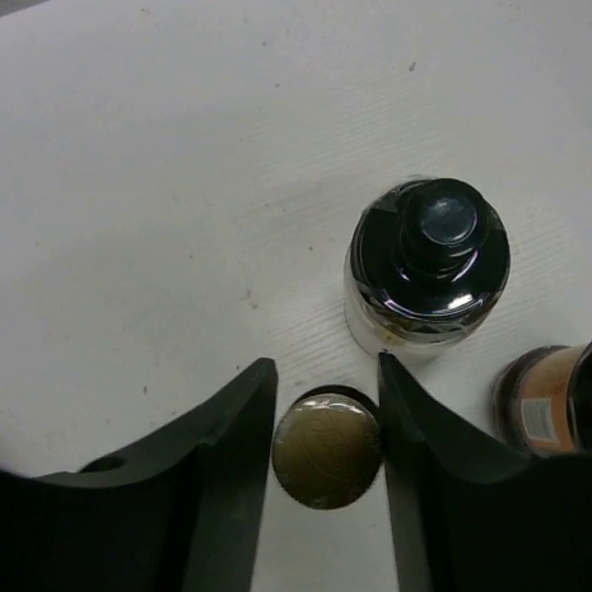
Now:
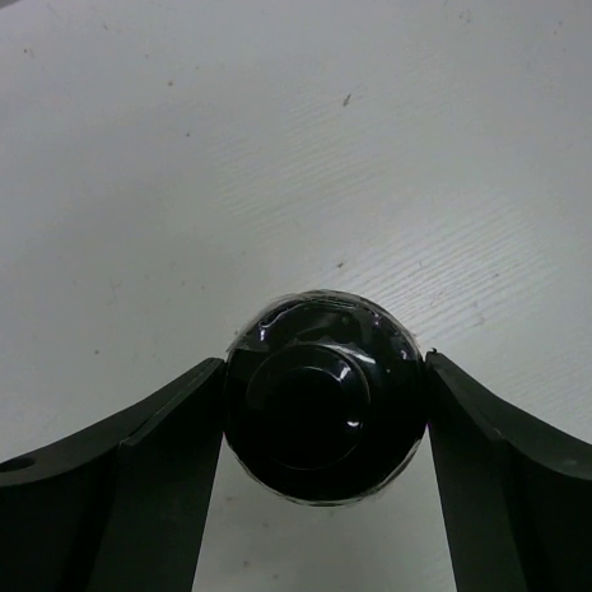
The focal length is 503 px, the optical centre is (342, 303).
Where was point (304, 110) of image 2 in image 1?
[377, 72]
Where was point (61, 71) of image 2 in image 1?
[174, 28]
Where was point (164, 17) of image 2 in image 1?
out of view
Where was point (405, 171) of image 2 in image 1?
[459, 126]
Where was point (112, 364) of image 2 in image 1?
[205, 267]
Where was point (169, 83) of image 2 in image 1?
[264, 43]
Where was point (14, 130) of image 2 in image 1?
[132, 73]
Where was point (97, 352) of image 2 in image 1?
[192, 256]
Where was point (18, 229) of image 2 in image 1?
[131, 153]
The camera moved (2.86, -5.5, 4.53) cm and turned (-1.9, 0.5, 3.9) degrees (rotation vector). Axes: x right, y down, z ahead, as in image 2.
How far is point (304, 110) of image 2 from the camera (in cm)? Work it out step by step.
Match in image 1: (377, 72)
Lens distortion: small
With the camera's turn undone = (377, 72) rotated by (1.9, -0.5, -3.9) degrees = (357, 50)
Shift in y = 50 - 110 = -60 px
Pixels from centre = 50 - 303 = -253 px
Depth = (focal length * move down - pixels from centre * move ahead) / shift = (503 * (-5.5) - (-253) * 4.53) / (-60) = (-2766.5 - (-1146.09)) / (-60) = -1620.41 / (-60) = 27.0 cm
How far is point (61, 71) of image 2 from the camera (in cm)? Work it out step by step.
Match in image 1: (174, 28)
Lens distortion: small
With the camera's turn undone = (174, 28) rotated by (1.9, -0.5, -3.9) degrees = (147, 18)
Shift in x = 147 - 61 = 86 px
Pixels from centre = 147 - 342 = -195 px
Depth = (focal length * move right - pixels from centre * move ahead) / shift = (503 * 2.86 - (-195) * 4.53) / 86 = (1438.58 - (-883.35)) / 86 = 2321.93 / 86 = 27.0 cm
